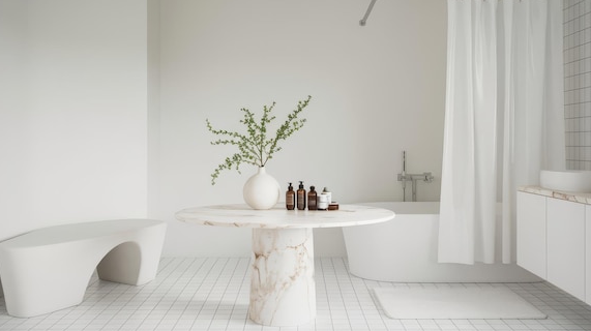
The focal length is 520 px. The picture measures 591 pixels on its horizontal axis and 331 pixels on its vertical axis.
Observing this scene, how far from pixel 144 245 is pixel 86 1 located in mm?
1832

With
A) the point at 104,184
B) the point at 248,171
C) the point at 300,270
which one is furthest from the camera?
the point at 248,171

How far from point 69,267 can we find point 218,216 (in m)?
1.05

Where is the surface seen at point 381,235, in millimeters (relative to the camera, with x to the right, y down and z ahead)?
(582, 474, 3577)

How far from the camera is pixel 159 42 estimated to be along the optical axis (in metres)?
4.44

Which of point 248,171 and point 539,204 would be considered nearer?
point 539,204

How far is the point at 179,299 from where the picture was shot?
3.23 meters

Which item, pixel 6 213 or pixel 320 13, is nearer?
pixel 6 213

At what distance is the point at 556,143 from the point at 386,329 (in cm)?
168

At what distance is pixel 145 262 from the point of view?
352cm

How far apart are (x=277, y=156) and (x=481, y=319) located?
7.17 ft

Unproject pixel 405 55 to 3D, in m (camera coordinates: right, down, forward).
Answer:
(0.94, -0.94, 4.50)

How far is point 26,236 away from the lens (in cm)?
312

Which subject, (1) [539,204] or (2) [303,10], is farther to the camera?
(2) [303,10]

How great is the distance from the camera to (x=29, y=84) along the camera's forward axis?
3.53 m

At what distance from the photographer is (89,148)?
3.77m

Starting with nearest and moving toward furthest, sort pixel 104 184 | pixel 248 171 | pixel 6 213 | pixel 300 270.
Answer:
1. pixel 300 270
2. pixel 6 213
3. pixel 104 184
4. pixel 248 171

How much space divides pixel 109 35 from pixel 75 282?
1.83m

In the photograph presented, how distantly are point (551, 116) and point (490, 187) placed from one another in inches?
23.9

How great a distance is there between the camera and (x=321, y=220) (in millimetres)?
2425

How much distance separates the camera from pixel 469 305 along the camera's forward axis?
3.11 meters

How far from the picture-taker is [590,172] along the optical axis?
109 inches

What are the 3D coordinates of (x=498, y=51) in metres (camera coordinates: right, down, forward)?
(1.32, -0.75, 3.44)
